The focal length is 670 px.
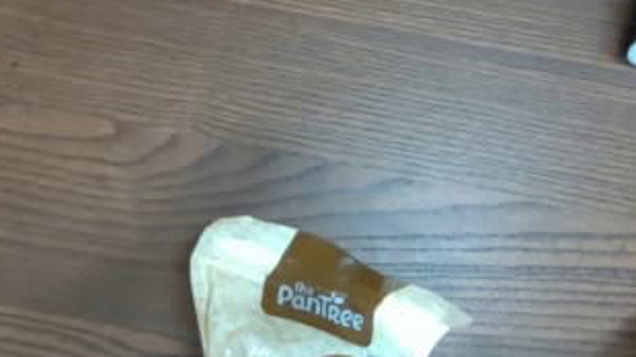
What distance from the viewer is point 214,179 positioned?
1.349 ft

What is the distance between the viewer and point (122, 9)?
1.390 ft

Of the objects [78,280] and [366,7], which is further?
[366,7]

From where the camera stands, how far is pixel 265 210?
0.410 m

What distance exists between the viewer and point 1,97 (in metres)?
0.412

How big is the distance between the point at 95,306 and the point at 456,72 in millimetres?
266

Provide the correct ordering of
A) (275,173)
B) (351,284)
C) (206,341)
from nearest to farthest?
(206,341) < (351,284) < (275,173)

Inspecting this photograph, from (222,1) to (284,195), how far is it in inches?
5.10

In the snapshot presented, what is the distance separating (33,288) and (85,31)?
0.162 meters

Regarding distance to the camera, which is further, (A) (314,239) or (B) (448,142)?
(B) (448,142)

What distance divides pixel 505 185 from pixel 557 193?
3.3 centimetres

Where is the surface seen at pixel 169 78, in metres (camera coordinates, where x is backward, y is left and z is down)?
(-0.419, 0.093, -0.061)

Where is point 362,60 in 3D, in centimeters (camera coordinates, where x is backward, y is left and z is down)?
(-42.6, -2.7, -7.3)

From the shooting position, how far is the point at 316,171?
1.361 ft

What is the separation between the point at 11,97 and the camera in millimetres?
413

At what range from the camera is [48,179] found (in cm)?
40.6

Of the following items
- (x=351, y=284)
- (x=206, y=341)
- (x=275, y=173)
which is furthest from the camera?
(x=275, y=173)

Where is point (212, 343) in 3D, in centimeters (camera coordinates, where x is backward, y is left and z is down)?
(-35.0, 5.7, 8.8)

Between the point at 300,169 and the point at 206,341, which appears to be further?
the point at 300,169

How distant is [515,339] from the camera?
1.331 feet

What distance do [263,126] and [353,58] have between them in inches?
2.80

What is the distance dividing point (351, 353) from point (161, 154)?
0.167 metres

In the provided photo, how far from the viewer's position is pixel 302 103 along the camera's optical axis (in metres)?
0.420
